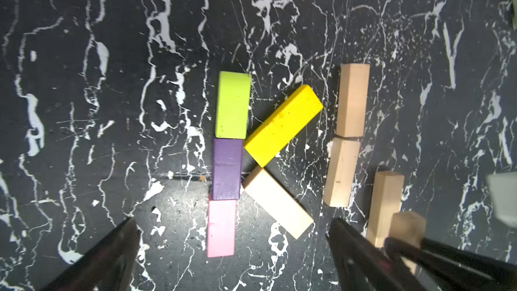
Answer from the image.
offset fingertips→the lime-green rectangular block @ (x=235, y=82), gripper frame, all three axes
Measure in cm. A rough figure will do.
0 cm left, then 3 cm up, then 12 cm forward.

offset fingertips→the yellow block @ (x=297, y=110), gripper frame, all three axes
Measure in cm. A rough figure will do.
6 cm right, then 0 cm up, then 12 cm forward.

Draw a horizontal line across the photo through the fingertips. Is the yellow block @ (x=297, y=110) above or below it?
Above.

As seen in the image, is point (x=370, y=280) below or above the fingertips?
Below.

